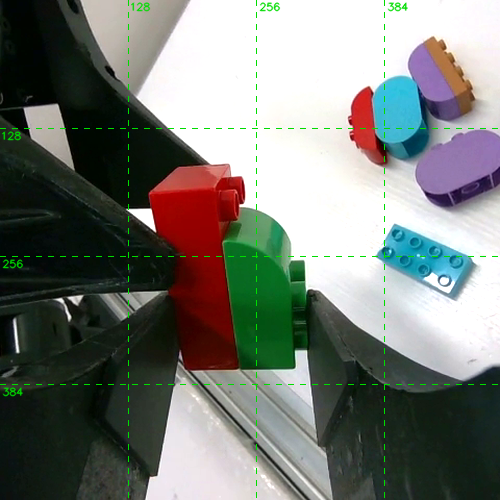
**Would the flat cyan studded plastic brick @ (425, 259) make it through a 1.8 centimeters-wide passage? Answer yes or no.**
no

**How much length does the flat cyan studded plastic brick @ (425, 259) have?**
6.6 centimeters

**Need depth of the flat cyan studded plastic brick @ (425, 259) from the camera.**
30.9 centimeters

